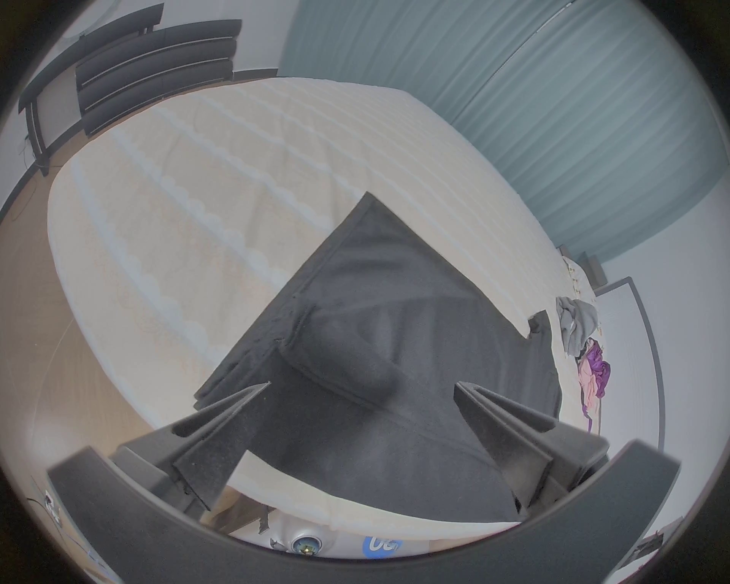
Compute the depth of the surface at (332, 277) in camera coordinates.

~0.177 metres.

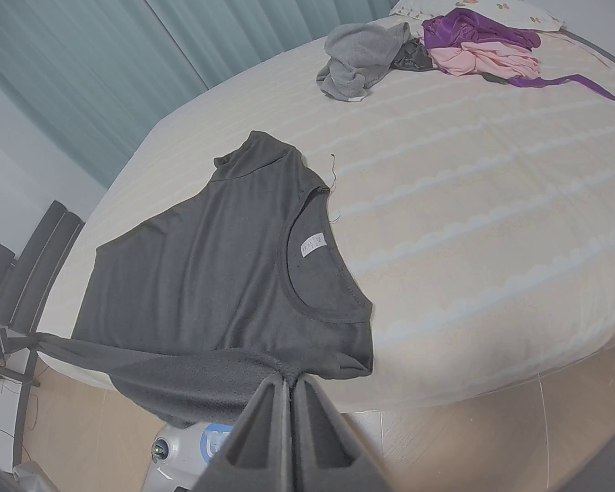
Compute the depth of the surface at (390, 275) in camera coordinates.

~0.229 metres.

